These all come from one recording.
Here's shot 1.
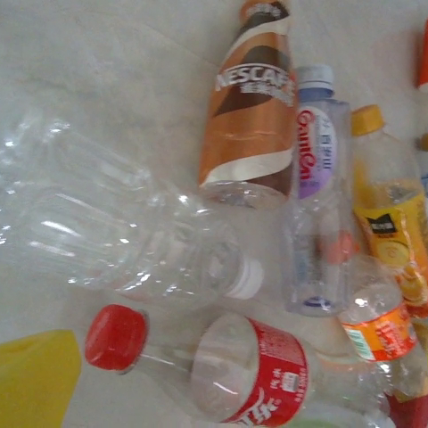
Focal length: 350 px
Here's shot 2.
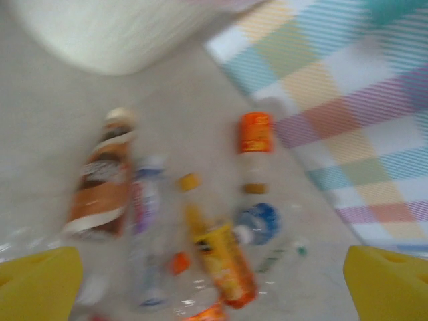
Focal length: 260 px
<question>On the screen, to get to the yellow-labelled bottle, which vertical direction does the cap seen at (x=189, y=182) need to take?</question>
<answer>Down.</answer>
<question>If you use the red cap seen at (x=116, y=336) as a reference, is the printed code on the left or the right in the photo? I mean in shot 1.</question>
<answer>Right.</answer>
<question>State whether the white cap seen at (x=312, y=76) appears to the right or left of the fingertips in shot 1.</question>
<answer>Right.</answer>
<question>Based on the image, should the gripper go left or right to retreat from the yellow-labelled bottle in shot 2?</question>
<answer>Left.</answer>
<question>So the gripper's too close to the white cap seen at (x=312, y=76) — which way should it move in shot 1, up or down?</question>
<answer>Down.</answer>
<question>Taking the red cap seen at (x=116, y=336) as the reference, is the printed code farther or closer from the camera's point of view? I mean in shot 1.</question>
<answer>Farther.</answer>
